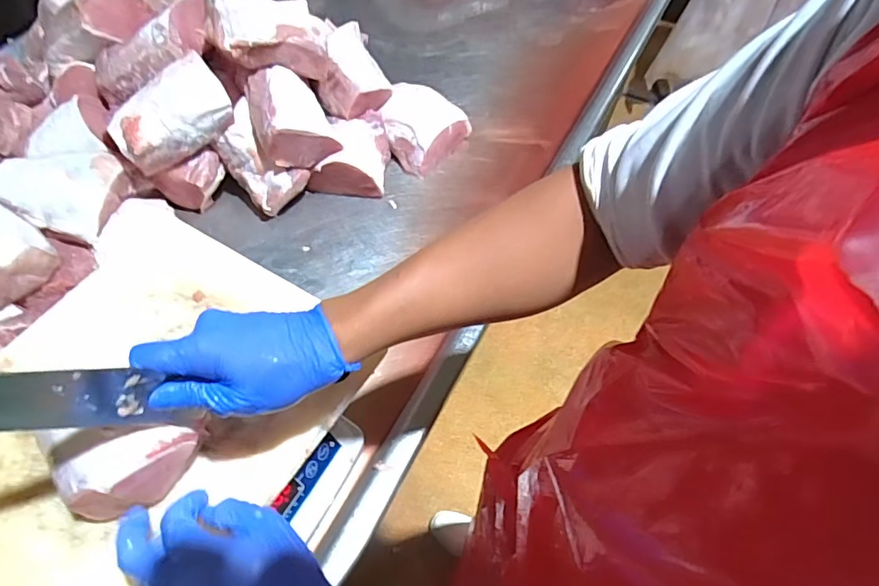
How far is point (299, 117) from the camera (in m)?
0.72
